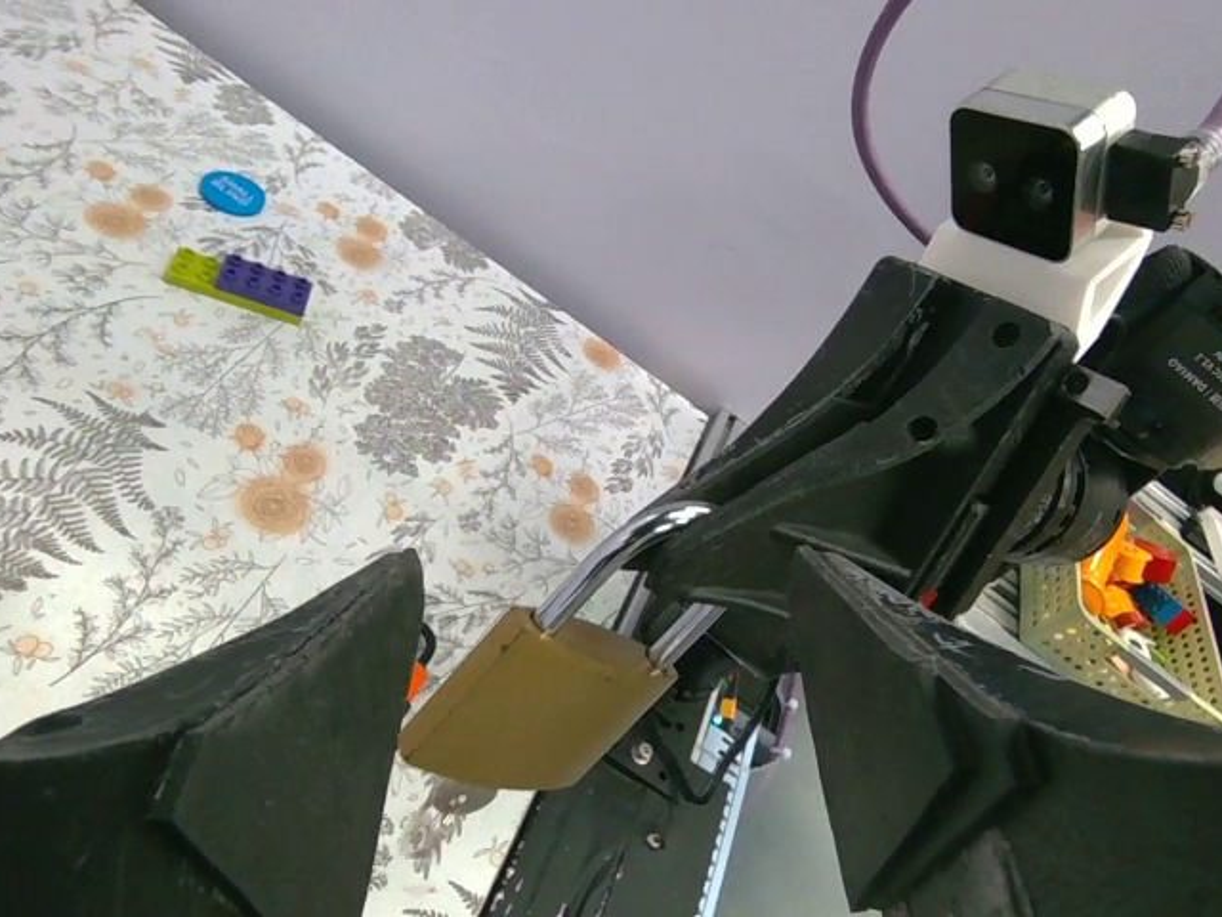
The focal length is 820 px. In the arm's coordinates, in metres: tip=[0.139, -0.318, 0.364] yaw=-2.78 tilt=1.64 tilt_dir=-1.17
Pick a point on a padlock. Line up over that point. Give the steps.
Padlock: pixel (558, 682)
Where the gripper would land: (437, 764)
Error right in the picture ≈ 0.022 m
Error up in the picture ≈ 0.017 m
Picture right, in the arm's axes = (cos(yaw), sin(yaw)) = (cos(-2.78), sin(-2.78)) = (-0.935, -0.354)
Picture up, in the arm's axes = (-sin(yaw), cos(yaw)) = (0.354, -0.935)
Move = error right * picture right + error up * picture up = 0.022 * (-0.935, -0.354) + 0.017 * (0.354, -0.935) = (-0.015, -0.024) m
Goal = tip + move = (0.139, -0.318) + (-0.015, -0.024) = (0.124, -0.342) m
Distance to move = sqrt((-0.015)^2 + (-0.024)^2) = 0.028 m
Lined up before moving (within 0.02 m)? 0.028 >= 0.02, so no
